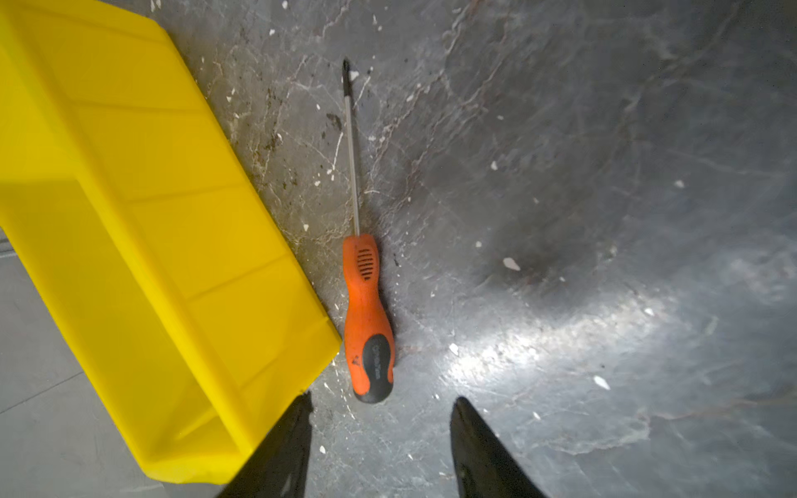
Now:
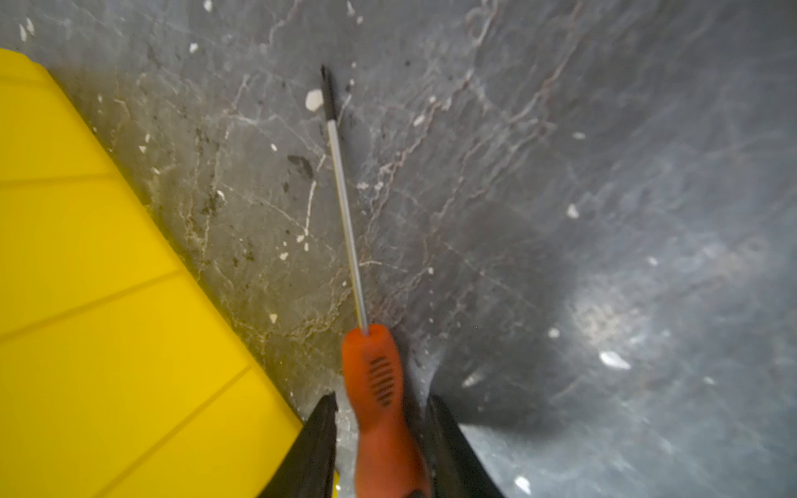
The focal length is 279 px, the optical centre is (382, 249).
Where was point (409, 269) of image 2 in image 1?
[396, 197]
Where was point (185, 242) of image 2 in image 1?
[251, 169]
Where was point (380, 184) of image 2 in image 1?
[383, 138]
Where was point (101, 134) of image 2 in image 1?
[200, 85]
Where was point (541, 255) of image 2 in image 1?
[474, 192]
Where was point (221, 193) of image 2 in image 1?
[279, 135]
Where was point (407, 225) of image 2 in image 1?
[397, 167]
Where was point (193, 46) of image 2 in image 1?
[272, 31]
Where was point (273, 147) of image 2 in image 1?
[317, 107]
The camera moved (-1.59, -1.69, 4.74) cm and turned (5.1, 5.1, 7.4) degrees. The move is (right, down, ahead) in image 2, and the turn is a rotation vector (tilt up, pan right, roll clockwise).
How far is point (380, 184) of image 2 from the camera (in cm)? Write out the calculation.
Same point in image 1: (383, 138)
Lens distortion: small
Without the rotation = (383, 138) rotated by (-5.1, -5.1, -7.4) degrees = (346, 168)
Parallax in x = 346 - 380 = -34 px
Pixels from centre = 346 - 382 = -36 px
Depth = (focal length · move right - pixels from centre · move ahead) / parallax = (279 · (-1.59) - (-36) · 4.74) / (-34) = (-443.61 - (-170.64)) / (-34) = -272.97 / (-34) = 8.0 cm
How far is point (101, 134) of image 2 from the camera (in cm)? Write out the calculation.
Same point in image 1: (200, 85)
Lens distortion: small, but non-square pixels can throw off triangulation
Estimated depth ≈ 12.1 cm
